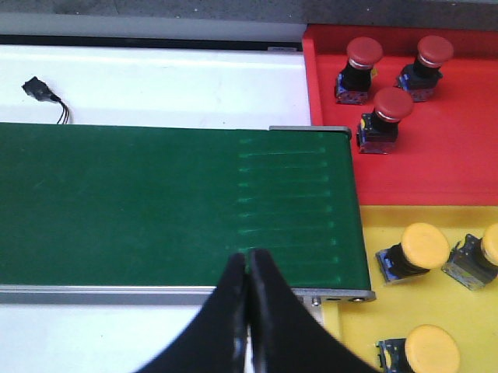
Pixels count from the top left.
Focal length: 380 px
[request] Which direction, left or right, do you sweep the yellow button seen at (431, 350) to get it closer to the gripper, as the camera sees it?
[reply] left
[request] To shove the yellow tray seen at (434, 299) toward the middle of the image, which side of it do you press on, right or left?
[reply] right
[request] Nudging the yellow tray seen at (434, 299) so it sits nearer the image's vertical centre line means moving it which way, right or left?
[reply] left
